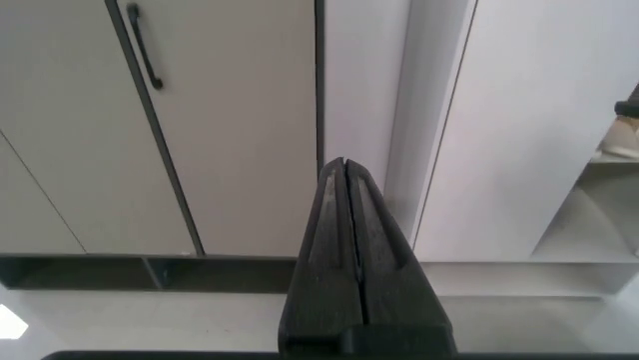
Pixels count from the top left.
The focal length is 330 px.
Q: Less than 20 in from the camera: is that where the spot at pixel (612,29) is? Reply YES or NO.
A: YES
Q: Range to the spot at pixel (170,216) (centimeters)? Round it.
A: 49
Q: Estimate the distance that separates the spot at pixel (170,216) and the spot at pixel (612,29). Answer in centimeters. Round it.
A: 58
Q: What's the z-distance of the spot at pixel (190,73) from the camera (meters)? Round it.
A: 0.36
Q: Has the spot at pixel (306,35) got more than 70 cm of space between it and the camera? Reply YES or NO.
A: NO
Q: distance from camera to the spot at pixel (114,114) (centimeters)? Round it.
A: 39
